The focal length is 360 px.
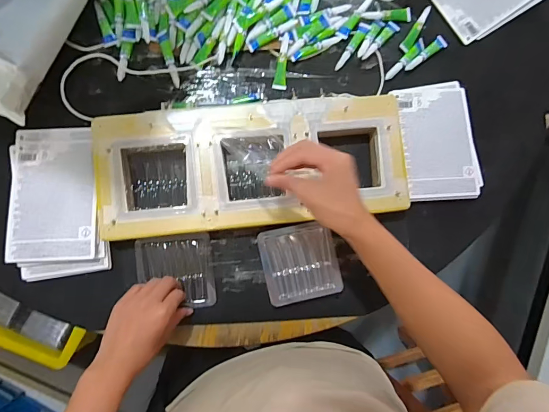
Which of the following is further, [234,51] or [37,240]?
[234,51]

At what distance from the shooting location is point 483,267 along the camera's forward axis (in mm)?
1359

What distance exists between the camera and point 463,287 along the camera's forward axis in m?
1.40

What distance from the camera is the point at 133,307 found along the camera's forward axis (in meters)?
0.42

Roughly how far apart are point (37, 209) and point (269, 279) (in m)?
0.33

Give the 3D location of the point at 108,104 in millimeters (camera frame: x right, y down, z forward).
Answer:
(-242, -147, 527)

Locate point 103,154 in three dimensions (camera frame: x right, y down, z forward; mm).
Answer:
(-228, -69, 484)

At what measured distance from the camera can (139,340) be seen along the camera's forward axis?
0.41 metres

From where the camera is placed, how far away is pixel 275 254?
51.1cm

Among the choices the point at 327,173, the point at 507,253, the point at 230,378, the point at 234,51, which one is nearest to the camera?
the point at 327,173

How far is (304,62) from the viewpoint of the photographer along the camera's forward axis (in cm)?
55.7

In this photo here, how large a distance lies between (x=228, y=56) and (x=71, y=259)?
36.1 cm

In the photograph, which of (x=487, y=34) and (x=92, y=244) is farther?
(x=487, y=34)

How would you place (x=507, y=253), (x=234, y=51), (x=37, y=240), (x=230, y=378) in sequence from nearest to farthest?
(x=230, y=378), (x=37, y=240), (x=234, y=51), (x=507, y=253)

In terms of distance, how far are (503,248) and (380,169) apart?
108.3cm

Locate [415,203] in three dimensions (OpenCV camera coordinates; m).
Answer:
(0.214, -0.004, 0.549)

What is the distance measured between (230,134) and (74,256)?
0.871 feet

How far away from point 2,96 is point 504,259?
1.49 meters

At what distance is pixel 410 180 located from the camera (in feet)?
1.77

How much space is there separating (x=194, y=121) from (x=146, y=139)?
2.76 inches

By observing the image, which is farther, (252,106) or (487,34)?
(487,34)

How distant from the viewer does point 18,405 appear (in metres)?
0.61

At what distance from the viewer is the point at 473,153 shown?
0.55 metres
